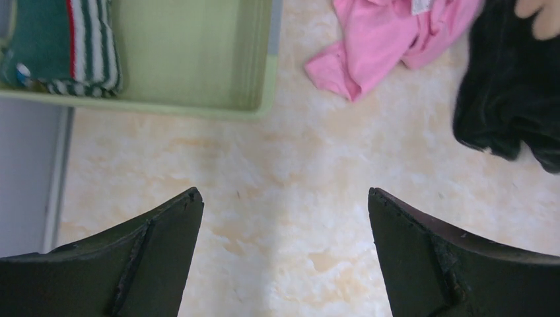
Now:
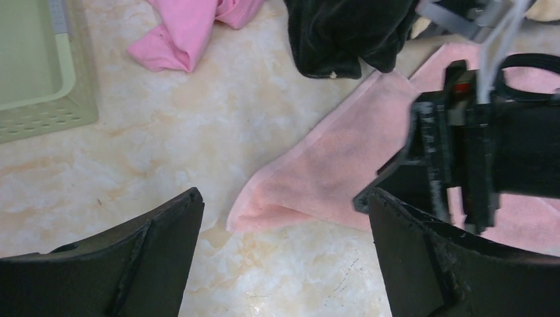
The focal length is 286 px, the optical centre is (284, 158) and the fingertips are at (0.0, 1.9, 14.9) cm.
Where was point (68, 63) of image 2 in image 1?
[271, 86]
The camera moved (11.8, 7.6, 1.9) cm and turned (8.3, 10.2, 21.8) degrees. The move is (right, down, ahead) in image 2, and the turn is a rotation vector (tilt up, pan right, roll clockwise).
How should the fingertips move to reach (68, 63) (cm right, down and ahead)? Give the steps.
Same point in image 1: (271, 86)
Lens distortion: small
Without the rotation = (271, 86) rotated by (-8.3, -10.2, -21.8) degrees = (203, 146)
Shift in x = 203 − 68 = 135 px
Pixels from centre = 203 − 284 = -81 px
Depth = (focal length × move right − pixels from centre × move ahead) / shift = (286 × 11.8 − (-81) × 1.9) / 135 = (3374.8 − (-153.9)) / 135 = 3528.7 / 135 = 26.1 cm
Right of the camera ≈ -20.0 cm
Down from the camera ≈ -8.8 cm
Offset = (right, down, depth) − fingertips = (-20.0, -8.8, 26.1) − (0.0, 1.9, 14.9) = (-20.0, -10.7, 11.2) cm
Between the fingers? no
